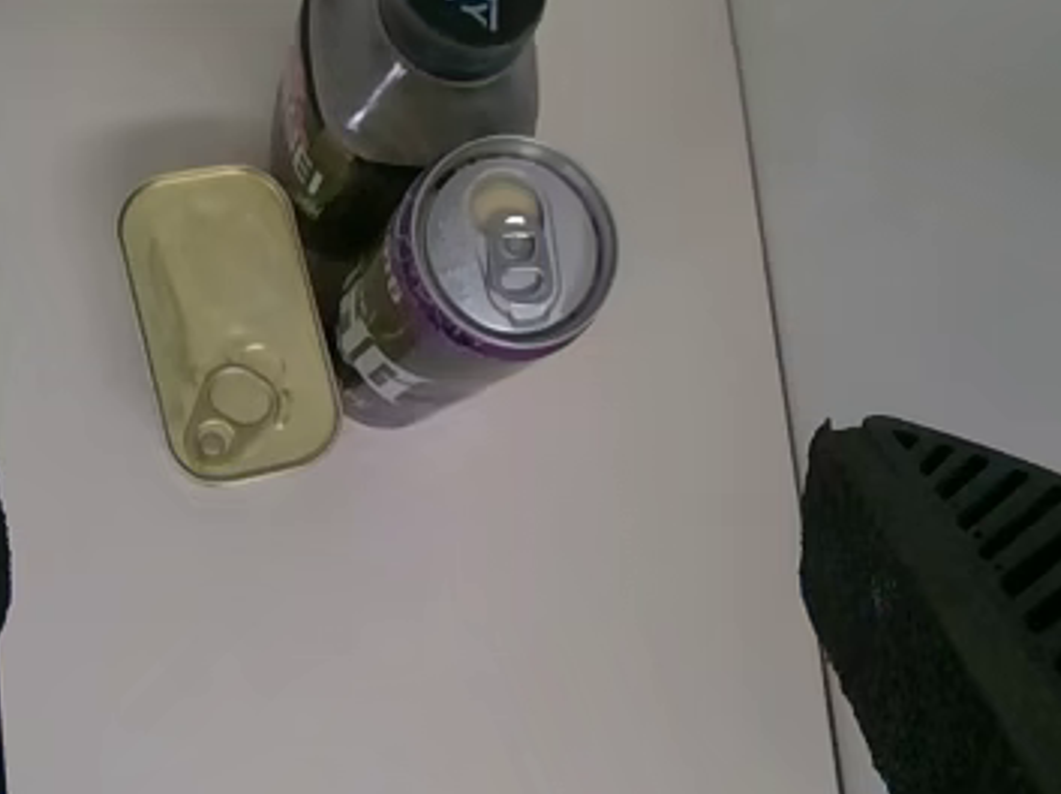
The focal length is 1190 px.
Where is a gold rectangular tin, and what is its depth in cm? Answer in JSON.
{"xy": [208, 239], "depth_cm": 37.5}
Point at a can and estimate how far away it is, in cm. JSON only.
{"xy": [491, 269], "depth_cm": 29.2}
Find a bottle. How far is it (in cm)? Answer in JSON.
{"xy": [410, 64], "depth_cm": 30.0}
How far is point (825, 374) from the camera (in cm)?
46.8
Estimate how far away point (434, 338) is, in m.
0.30
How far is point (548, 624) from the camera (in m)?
0.44
